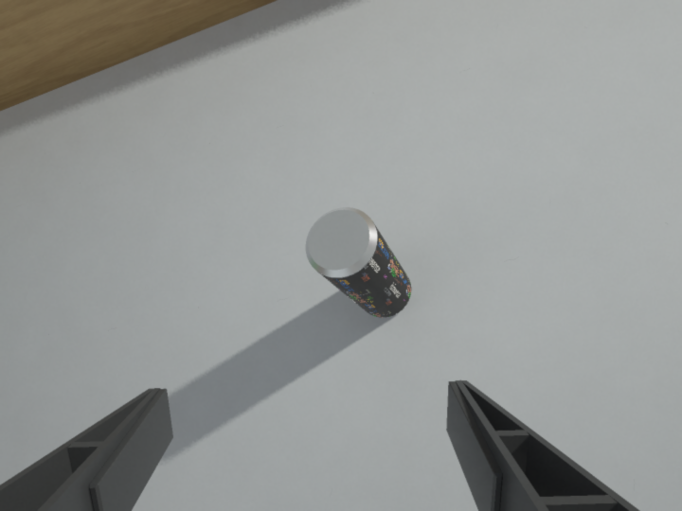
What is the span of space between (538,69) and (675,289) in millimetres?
251

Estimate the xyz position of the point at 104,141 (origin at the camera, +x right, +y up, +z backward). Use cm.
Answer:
(-36.3, 17.5, -64.4)

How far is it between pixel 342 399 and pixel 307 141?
0.300 meters

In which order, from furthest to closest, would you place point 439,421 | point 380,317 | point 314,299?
1. point 314,299
2. point 380,317
3. point 439,421

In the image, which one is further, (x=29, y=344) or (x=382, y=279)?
(x=29, y=344)

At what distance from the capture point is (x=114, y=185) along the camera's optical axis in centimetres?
59.9

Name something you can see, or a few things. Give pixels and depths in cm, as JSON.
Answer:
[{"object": "can", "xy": [358, 261], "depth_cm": 27.8}]

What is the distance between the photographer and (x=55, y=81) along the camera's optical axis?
2.549 feet

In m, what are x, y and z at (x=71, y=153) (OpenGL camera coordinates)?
(-0.426, 0.161, -0.662)

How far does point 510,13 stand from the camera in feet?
1.549

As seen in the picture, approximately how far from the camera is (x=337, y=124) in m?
0.500

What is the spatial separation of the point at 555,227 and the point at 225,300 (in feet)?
1.117

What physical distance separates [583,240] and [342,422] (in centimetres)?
26.5

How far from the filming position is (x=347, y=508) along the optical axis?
1.151 feet

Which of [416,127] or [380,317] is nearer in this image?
[380,317]

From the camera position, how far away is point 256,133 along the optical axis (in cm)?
54.0

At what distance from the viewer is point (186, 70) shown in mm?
637

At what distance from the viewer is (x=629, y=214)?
0.357 meters
